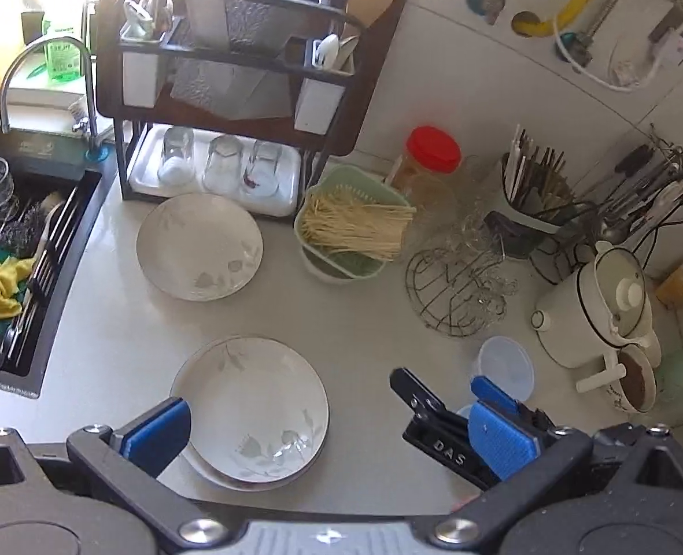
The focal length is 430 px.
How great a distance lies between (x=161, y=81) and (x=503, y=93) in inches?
20.09

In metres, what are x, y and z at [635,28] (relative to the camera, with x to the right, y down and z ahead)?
(0.448, -0.389, 0.468)

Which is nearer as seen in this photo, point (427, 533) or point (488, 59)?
point (427, 533)

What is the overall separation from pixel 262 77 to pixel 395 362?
1.444 feet

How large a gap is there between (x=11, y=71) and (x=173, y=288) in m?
0.38

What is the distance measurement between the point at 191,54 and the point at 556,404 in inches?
31.36

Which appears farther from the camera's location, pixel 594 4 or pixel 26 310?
pixel 26 310

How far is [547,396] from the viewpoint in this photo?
28.17 inches

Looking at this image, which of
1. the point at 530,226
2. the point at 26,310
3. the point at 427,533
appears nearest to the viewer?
the point at 427,533

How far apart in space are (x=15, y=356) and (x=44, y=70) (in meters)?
0.56

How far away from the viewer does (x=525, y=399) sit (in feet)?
2.11

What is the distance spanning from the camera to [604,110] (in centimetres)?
62.1

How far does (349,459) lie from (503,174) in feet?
1.73

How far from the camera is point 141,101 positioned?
475 mm

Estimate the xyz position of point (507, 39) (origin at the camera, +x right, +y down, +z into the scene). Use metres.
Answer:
(0.246, -0.357, 0.546)

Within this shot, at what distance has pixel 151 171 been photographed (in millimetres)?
646

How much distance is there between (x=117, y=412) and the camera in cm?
47.9

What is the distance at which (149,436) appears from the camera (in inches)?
4.11

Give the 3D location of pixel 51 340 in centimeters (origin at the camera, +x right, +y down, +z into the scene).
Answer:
(-38.9, 7.9, 48.8)

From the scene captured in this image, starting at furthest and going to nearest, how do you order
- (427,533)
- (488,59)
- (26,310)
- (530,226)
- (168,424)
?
(530,226)
(488,59)
(26,310)
(168,424)
(427,533)

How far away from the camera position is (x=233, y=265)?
2.075 ft

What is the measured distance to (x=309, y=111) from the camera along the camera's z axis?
20.32 inches

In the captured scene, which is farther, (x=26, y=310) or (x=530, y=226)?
(x=530, y=226)
